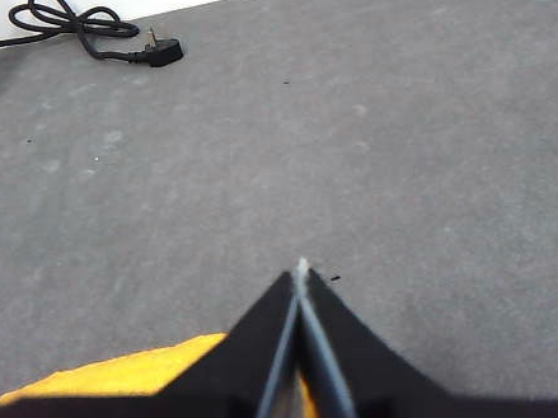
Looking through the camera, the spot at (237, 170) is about 38.8 cm away.
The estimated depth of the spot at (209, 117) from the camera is 45.8 cm.
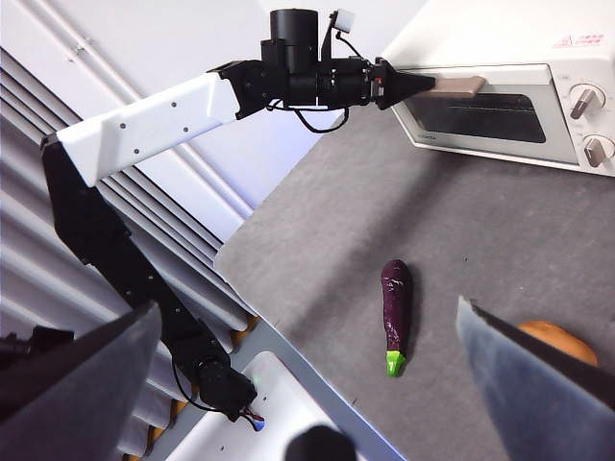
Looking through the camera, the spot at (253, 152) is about 163.0 cm away.
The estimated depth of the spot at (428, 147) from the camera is 78.0 cm.
